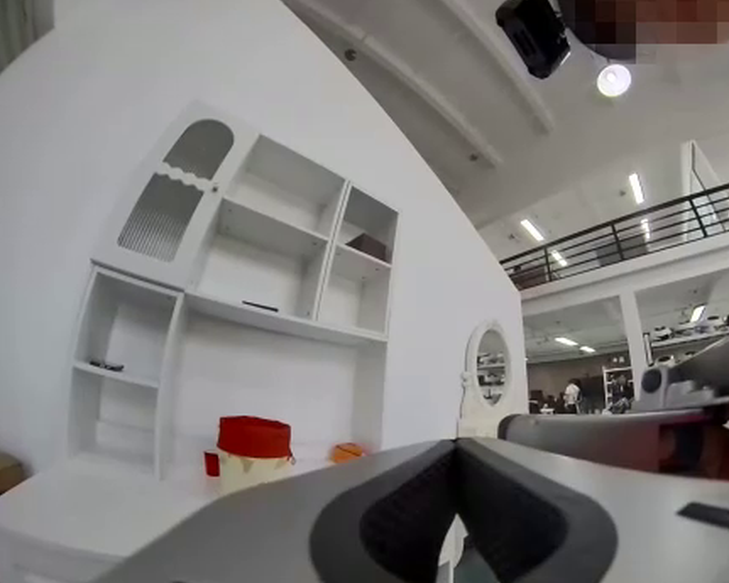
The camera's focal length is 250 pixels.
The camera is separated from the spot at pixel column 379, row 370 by 3 ft.
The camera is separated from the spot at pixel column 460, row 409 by 5 ft.
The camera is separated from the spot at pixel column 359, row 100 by 6 ft.
